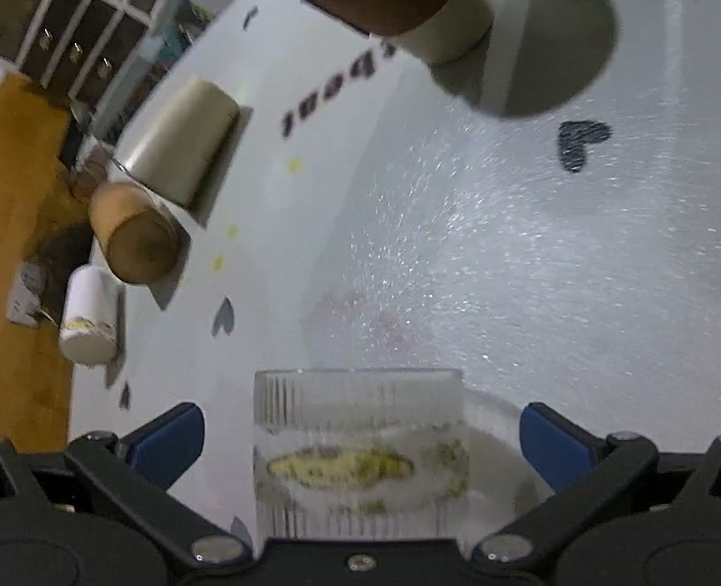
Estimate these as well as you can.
[request] How far does the small white cup at (91, 316) sit from the surface at (177, 283)? [cm]
[reply] The straight-line distance between the surface at (177, 283) and the small white cup at (91, 316) is 12.8 cm.
[request] What is the direct line distance between the surface at (476, 259) and the surface at (553, 309)? [cm]
[reply] Measured in 3D, the distance from the surface at (476, 259) to the surface at (553, 309) is 4.2 cm.
[request] Which object, the surface at (70, 317) or the surface at (476, 77), has more distance to the camera?
[reply] In this photo, of the surface at (70, 317) and the surface at (476, 77), the more distant one is the surface at (70, 317).
[request] From this vantage point, how far off is the small white cup at (91, 316)? [cm]
[reply] In camera coordinates, the small white cup at (91, 316) has a depth of 45.1 cm.
[request] What is the depth value of the surface at (177, 283)? [cm]
[reply] From where the picture was taken, the surface at (177, 283) is about 40.8 cm away.
[request] Which one is farther, camera-wise: the surface at (553, 309) or the surface at (416, 301)?
[reply] Comparing how far the surface at (553, 309) and the surface at (416, 301) are from the camera, the farther is the surface at (416, 301).
[request] From the camera, how far is the surface at (64, 1)? [cm]
[reply] Measured from the camera, the surface at (64, 1) is 83.1 cm away.
[request] What distance is the surface at (476, 259) from the camera at? [cm]
[reply] The distance between the lens and the surface at (476, 259) is 20.0 cm.
